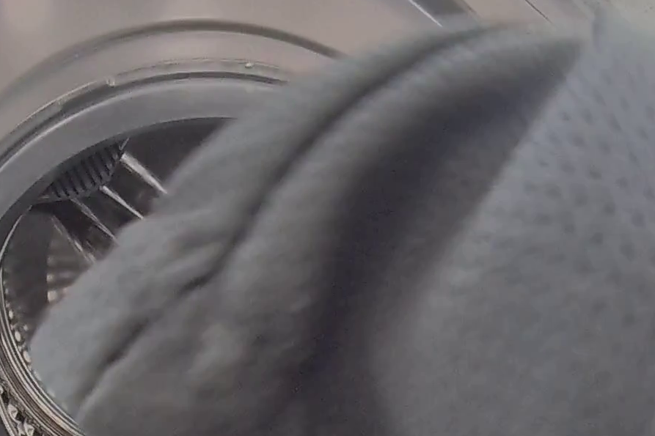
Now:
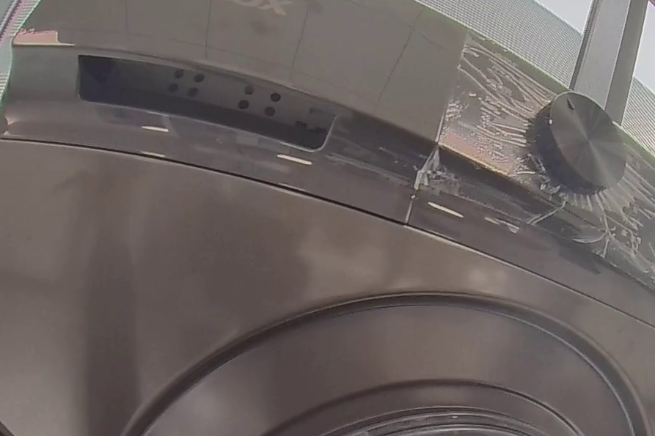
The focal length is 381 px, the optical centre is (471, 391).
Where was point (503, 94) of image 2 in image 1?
out of view
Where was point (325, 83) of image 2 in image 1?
out of view
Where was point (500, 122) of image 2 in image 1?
out of view
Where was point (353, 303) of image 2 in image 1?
out of view
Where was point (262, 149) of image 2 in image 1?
out of view
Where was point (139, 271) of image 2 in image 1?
out of view
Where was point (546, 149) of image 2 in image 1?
out of view
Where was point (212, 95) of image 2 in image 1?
out of view
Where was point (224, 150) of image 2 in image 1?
out of view
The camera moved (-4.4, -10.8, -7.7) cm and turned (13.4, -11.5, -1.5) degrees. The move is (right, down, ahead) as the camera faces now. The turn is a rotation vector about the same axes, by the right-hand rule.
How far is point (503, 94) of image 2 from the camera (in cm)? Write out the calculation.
In image 1: out of view, so can't triangulate
Depth by eye ≈ 16.7 cm
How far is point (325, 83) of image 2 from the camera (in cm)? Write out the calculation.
In image 1: out of view, so can't triangulate
Depth by eye ≈ 12.6 cm
